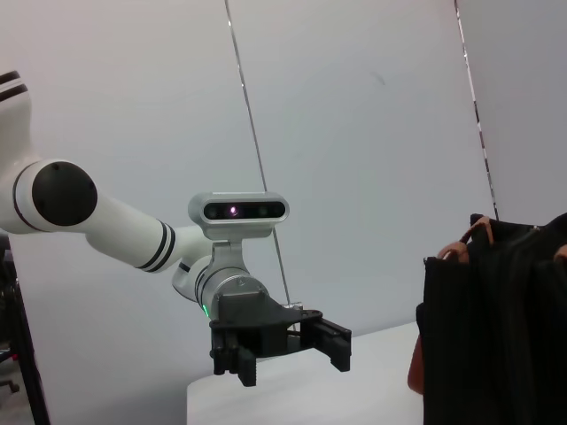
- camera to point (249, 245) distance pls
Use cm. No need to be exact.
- 95 cm
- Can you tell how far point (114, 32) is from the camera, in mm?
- 887 mm
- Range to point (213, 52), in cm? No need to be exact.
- 91 cm
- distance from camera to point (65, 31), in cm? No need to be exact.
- 87 cm
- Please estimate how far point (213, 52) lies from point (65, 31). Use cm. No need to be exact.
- 24 cm
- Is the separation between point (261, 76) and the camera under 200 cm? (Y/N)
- Y
